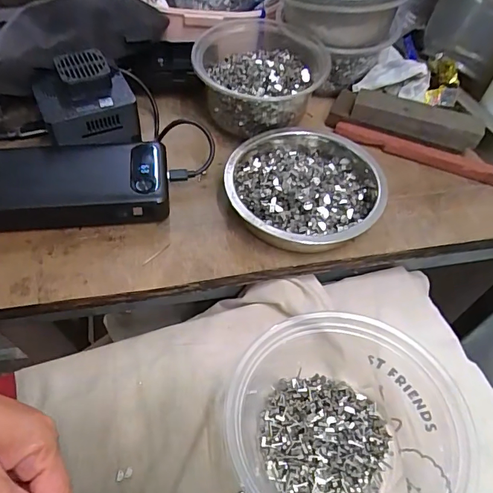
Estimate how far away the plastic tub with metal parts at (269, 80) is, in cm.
39.5
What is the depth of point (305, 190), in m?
0.334
